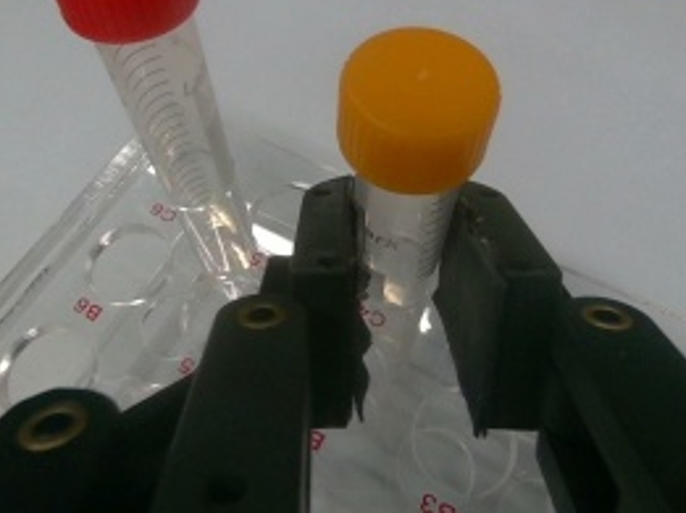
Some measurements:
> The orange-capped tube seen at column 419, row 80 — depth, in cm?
About 6.0 centimeters
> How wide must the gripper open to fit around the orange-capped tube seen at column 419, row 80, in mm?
About 14 millimeters
